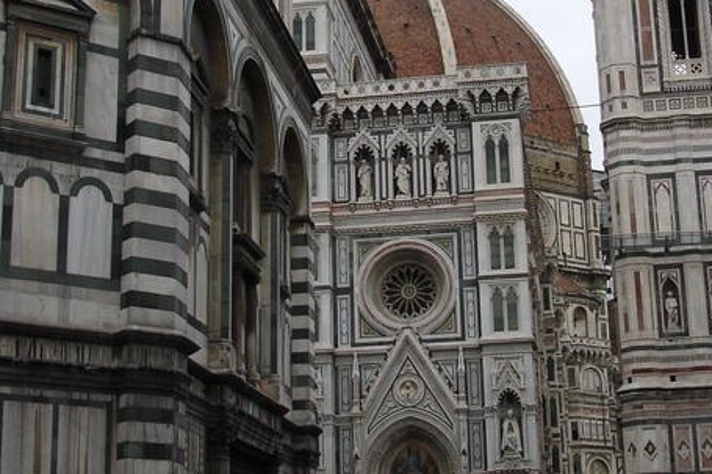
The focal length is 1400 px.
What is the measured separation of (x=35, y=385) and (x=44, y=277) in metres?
1.22

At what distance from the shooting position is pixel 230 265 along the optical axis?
18.7m

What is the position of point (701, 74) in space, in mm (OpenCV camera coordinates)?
(11339, -5335, 45485)

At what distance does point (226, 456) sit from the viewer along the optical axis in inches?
701

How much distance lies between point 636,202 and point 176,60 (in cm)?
2980

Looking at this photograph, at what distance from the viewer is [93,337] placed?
15.4 metres

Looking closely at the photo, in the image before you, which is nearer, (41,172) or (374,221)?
(41,172)

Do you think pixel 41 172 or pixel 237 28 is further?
pixel 237 28

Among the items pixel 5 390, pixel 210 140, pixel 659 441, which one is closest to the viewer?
pixel 5 390

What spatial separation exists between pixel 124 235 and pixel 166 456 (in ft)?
8.35

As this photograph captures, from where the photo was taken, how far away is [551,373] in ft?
247

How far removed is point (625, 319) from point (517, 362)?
391cm

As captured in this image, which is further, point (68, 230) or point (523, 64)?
point (523, 64)

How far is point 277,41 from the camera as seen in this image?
21870mm

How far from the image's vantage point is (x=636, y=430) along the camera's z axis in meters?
42.6

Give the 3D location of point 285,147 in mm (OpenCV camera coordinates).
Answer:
(-1153, -1461, 22883)

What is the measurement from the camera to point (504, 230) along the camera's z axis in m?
46.8

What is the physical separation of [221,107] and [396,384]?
93.5ft

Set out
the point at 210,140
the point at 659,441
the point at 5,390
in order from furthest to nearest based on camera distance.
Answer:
the point at 659,441 > the point at 210,140 > the point at 5,390

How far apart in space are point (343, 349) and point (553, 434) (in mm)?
28576

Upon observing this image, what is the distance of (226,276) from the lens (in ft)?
60.9

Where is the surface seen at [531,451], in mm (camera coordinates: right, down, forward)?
(5604, 6853, 44679)

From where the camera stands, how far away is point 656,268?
144 ft
